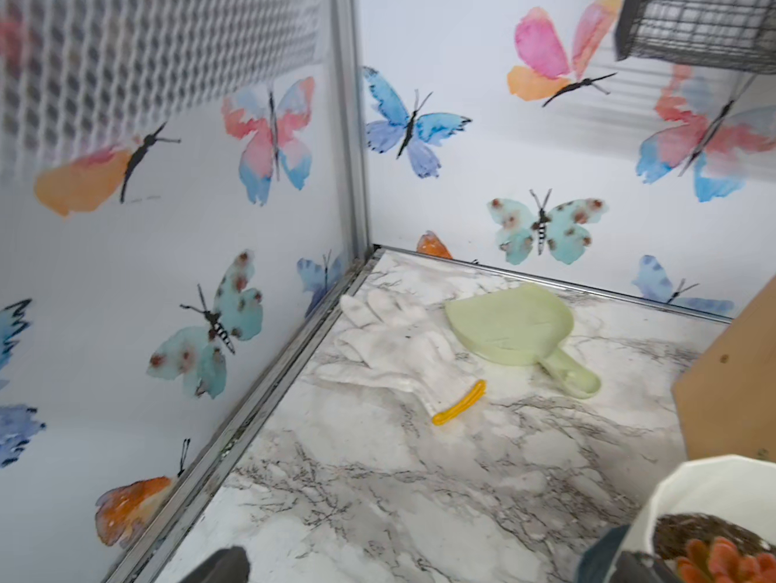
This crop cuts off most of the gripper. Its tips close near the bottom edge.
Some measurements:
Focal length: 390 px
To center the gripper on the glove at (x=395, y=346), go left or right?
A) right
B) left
B)
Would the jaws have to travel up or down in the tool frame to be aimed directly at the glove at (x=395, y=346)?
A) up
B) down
B)
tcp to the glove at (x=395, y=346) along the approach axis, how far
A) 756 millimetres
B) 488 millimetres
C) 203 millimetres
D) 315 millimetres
D)
